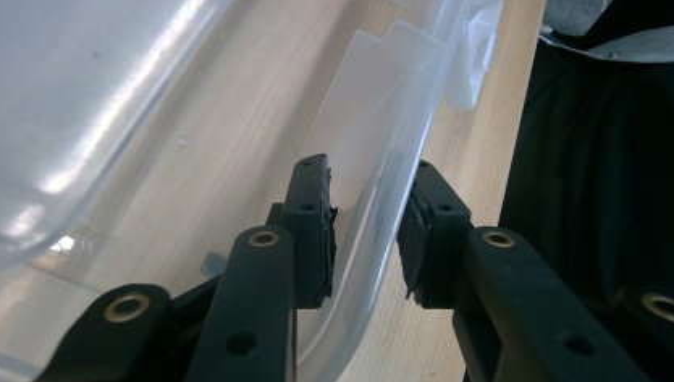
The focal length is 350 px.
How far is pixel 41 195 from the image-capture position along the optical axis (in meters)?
0.139

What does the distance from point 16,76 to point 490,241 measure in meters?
0.198

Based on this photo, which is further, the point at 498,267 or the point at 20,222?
the point at 20,222

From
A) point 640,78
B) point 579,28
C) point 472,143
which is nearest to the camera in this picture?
point 472,143

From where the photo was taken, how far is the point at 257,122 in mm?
177

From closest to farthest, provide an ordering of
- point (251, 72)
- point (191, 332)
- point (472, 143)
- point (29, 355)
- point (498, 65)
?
point (191, 332)
point (29, 355)
point (251, 72)
point (472, 143)
point (498, 65)

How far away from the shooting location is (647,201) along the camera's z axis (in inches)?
9.09

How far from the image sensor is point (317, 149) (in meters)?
0.181

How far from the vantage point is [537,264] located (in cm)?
6.7

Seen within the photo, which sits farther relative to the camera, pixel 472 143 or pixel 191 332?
pixel 472 143

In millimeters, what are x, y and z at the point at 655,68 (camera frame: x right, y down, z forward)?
(260, -100, 286)

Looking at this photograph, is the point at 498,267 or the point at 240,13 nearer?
the point at 498,267

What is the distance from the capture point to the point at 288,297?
0.059m

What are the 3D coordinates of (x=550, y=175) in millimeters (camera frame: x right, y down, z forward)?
(162, -12, 265)

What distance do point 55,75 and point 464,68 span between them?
0.177m

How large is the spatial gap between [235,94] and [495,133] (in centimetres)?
15.4

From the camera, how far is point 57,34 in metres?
0.162

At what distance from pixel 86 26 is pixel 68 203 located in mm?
87

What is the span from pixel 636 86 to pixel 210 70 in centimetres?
32.5

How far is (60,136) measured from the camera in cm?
14.8

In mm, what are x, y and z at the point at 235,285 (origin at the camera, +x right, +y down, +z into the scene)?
(-18, 16, 61)

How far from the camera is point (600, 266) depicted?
217 millimetres
